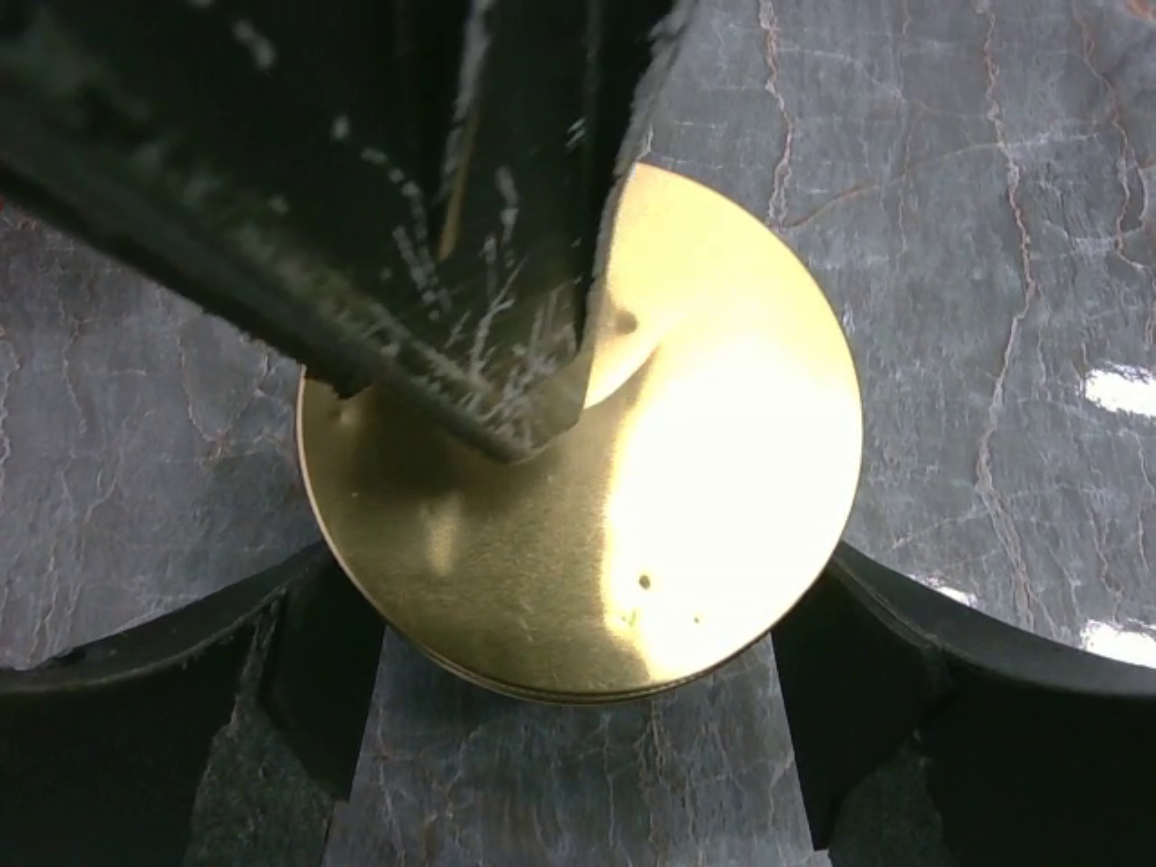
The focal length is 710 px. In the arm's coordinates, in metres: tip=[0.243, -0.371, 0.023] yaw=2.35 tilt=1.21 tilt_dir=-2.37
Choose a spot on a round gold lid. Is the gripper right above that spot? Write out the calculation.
Round gold lid: pixel (600, 569)
Spot straight below the gripper: (581, 524)
Offset right in the picture ≈ 0.002 m
Offset up in the picture ≈ -0.017 m
Picture right, in the arm's axes = (cos(yaw), sin(yaw)) = (cos(2.35), sin(2.35)) = (-0.703, 0.711)
Picture up, in the arm's axes = (-sin(yaw), cos(yaw)) = (-0.711, -0.703)
Move = offset right × picture right + offset up × picture up = 0.002 × (-0.703, 0.711) + (-0.017) × (-0.711, -0.703) = (0.011, 0.013) m
Goal = tip + move = (0.243, -0.371) + (0.011, 0.013) = (0.254, -0.358) m
Distance to move = √(0.011² + 0.013²) = 0.017 m
Lined up (within 0.02 m)? 0.017 < 0.02, so yes
